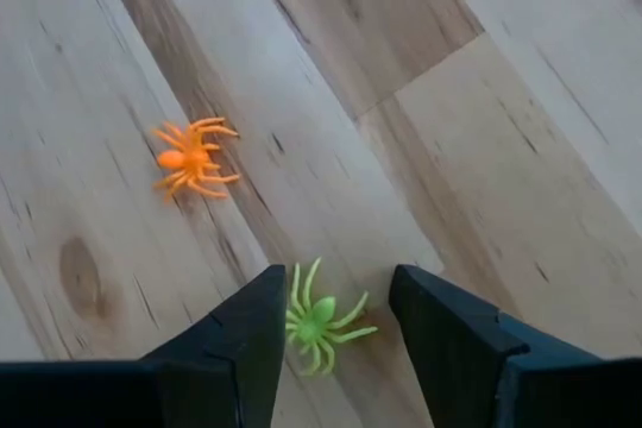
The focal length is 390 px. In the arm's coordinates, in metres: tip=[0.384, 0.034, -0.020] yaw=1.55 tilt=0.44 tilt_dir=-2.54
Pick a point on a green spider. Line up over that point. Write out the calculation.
Green spider: pixel (322, 321)
Spot straight below the gripper: (349, 279)
Gap right in the image ≈ -0.004 m
Gap up in the image ≈ -0.008 m
Image right, in the arm's axes = (cos(yaw), sin(yaw)) = (cos(1.55), sin(1.55)) = (0.021, 1.000)
Image up, in the arm's axes = (-sin(yaw), cos(yaw)) = (-1.000, 0.021)
Move = gap right * image right + gap up * image up = -0.004 * (0.021, 1.000) + (-0.008) * (-1.000, 0.021) = (0.008, -0.004) m
New position = tip + move = (0.384, 0.034) + (0.008, -0.004) = (0.392, 0.030) m
Length of the move = sqrt(0.008^2 + (-0.004)^2) = 0.009 m
Lined up before the move (within 0.02 m)? 0.009 < 0.02, so yes
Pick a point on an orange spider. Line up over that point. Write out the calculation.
Orange spider: pixel (192, 157)
Spot straight below the gripper: (349, 279)
Gap right in the image ≈ -0.038 m
Gap up in the image ≈ 0.033 m
Image right, in the arm's axes = (cos(yaw), sin(yaw)) = (cos(1.55), sin(1.55)) = (0.021, 1.000)
Image up, in the arm's axes = (-sin(yaw), cos(yaw)) = (-1.000, 0.021)
Move = gap right * image right + gap up * image up = -0.038 * (0.021, 1.000) + 0.033 * (-1.000, 0.021) = (-0.034, -0.037) m
New position = tip + move = (0.384, 0.034) + (-0.034, -0.037) = (0.350, -0.003) m
Length of the move = sqrt((-0.034)^2 + (-0.037)^2) = 0.050 m
Lined up before the move (within 0.02 m)? 0.050 >= 0.02, so no
